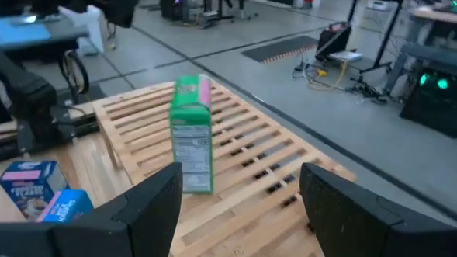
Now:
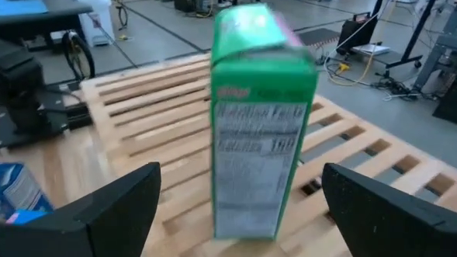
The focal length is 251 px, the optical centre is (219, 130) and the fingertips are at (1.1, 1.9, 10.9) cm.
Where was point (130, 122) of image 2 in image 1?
[130, 131]
